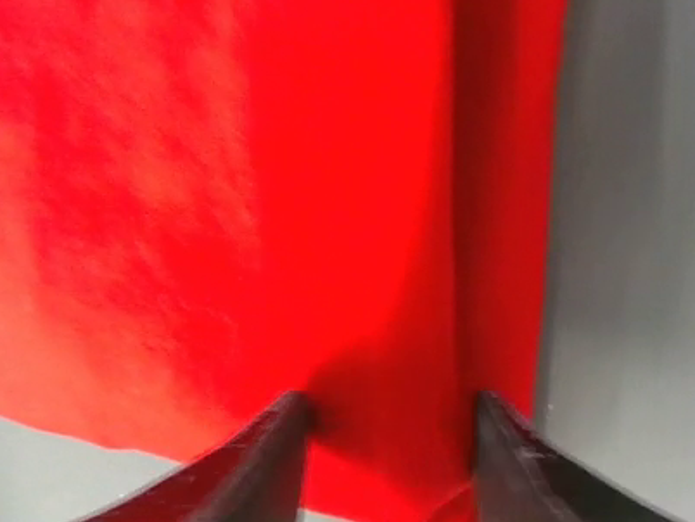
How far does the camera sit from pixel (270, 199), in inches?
I'd estimate 5.9 in.
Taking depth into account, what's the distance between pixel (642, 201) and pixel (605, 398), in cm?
Roughly 5.1 cm in a straight line.
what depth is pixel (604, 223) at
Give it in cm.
15.0 cm, roughly.
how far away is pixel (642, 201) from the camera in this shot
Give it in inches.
Around 5.7 in.
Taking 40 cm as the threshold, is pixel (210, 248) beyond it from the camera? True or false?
False.
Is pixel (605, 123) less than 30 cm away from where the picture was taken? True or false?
True.
